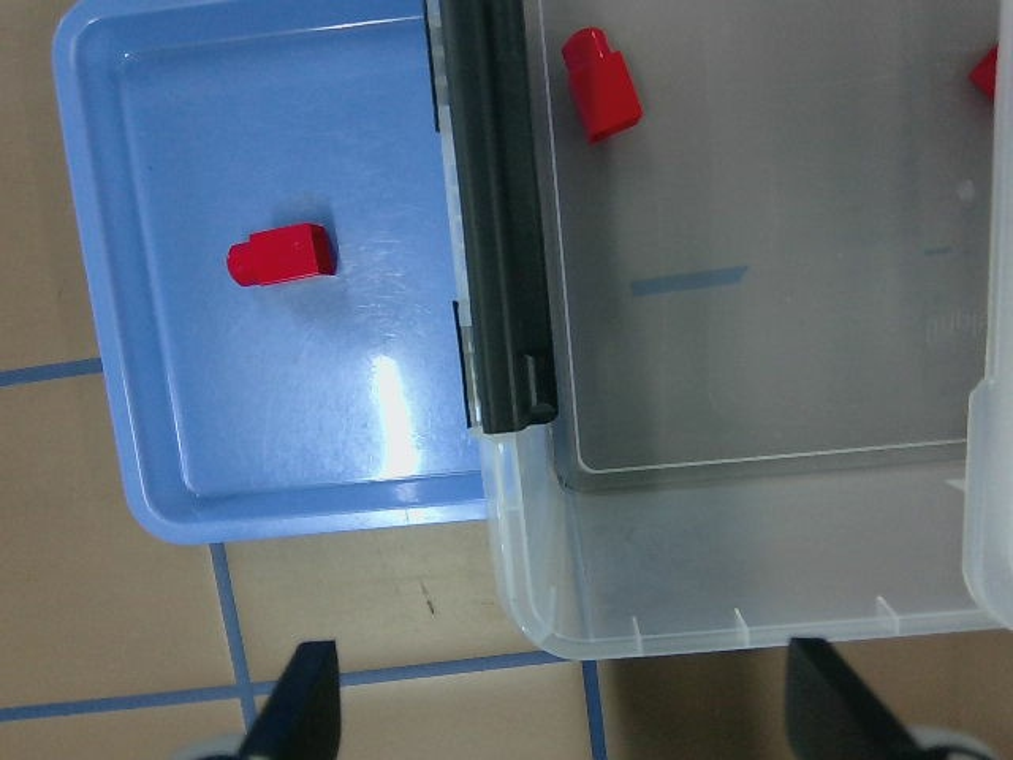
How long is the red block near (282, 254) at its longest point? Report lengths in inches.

2.4 inches.

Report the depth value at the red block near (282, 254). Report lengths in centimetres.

43.7 centimetres.

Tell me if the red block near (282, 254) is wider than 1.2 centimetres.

Yes.

